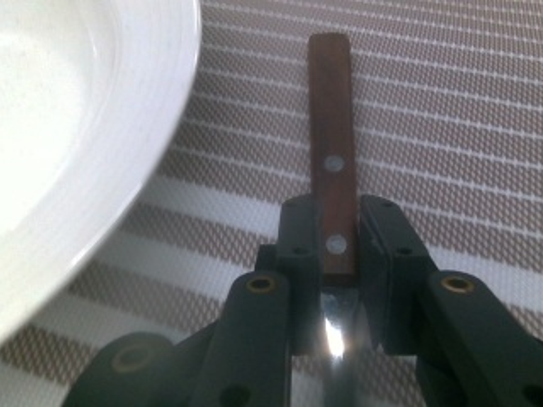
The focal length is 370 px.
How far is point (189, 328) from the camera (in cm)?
10.3
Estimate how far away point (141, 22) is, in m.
0.117
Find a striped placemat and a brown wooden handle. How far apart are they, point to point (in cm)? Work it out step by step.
Striped placemat: pixel (477, 148), depth: about 12.5 cm
Brown wooden handle: pixel (330, 48), depth: about 12.1 cm
Difference across the image: about 6.0 cm
Depth difference = 12.5 - 12.1 = 0.4 cm
Total distance = sqrt(difference across the image^2 + depth difference^2) = sqrt(6.0^2 + 0.4^2) = 6.0 cm
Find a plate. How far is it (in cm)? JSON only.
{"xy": [70, 72], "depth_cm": 13.8}
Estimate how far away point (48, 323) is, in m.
0.106
